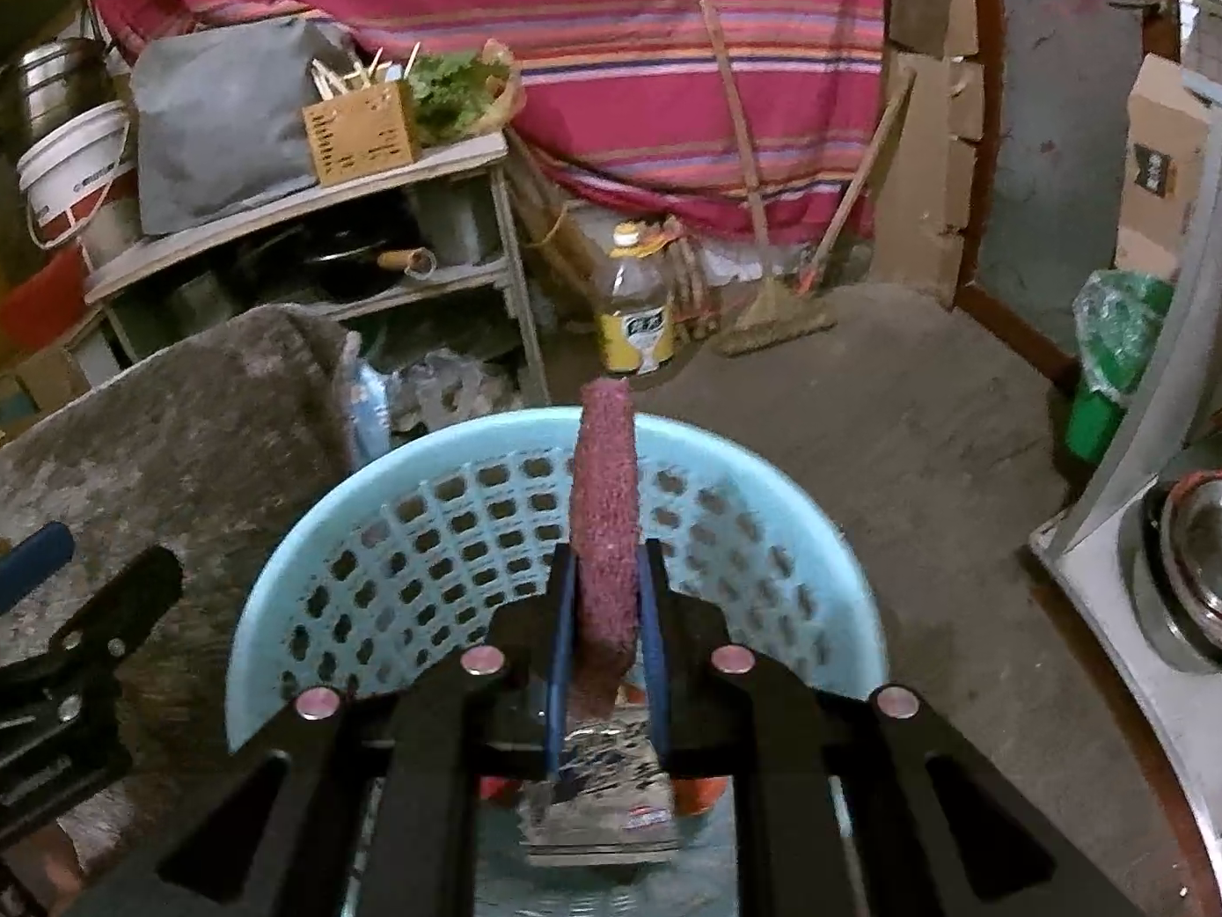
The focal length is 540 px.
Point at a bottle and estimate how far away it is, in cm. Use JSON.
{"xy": [637, 331], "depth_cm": 104.3}
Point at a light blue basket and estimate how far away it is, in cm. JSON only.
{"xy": [392, 574], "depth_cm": 26.0}
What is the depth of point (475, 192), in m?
0.744
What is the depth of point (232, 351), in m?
0.381
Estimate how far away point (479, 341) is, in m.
1.037
